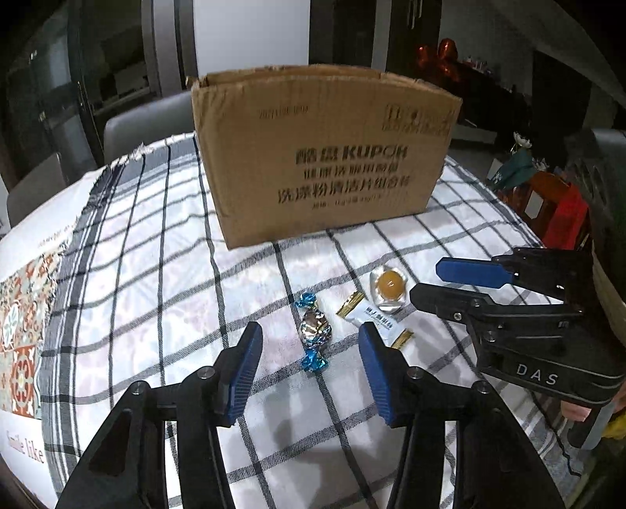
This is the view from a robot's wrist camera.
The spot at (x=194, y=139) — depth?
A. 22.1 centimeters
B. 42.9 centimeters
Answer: B. 42.9 centimeters
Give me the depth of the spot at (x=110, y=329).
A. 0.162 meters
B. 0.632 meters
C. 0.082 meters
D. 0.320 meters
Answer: A. 0.162 meters
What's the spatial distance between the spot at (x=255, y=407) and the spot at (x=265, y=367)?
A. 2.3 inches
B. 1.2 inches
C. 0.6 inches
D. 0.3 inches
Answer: B. 1.2 inches
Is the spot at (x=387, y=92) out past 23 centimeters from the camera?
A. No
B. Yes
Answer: A. No
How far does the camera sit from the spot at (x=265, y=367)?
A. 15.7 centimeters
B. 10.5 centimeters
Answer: A. 15.7 centimeters
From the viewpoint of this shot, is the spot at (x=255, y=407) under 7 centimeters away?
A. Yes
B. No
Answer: B. No
